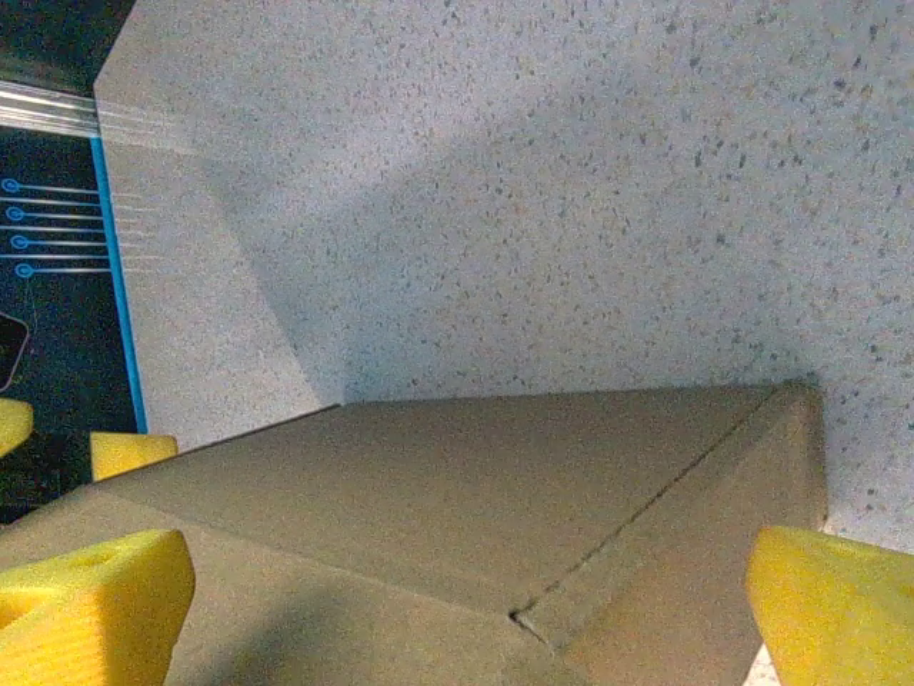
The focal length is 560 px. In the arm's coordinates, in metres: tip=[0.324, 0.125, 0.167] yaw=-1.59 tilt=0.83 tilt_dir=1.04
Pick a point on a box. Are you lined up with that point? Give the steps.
Box: at (471, 486)
Where the gripper would land, going straight down: (560, 510)
Gap right in the image: about -0.035 m
Gap up in the image: about -0.007 m (as if seen from straight overhead; perspective puts the point's pixel above the landing spot)
Image right, in the arm's axes = (cos(yaw), sin(yaw)) = (cos(-1.59), sin(-1.59)) = (-0.019, -1.000)
Image up, in the arm's axes = (-sin(yaw), cos(yaw)) = (1.000, -0.019)
Move = gap right * image right + gap up * image up = -0.035 * (-0.019, -1.000) + (-0.007) * (1.000, -0.019) = (-0.006, 0.035) m
Target = tip + move = (0.324, 0.125) + (-0.006, 0.035) = (0.318, 0.160) m
Length of the move = sqrt((-0.006)^2 + 0.035^2) = 0.036 m
Lined up (within 0.02 m)? 0.036 >= 0.02, so no
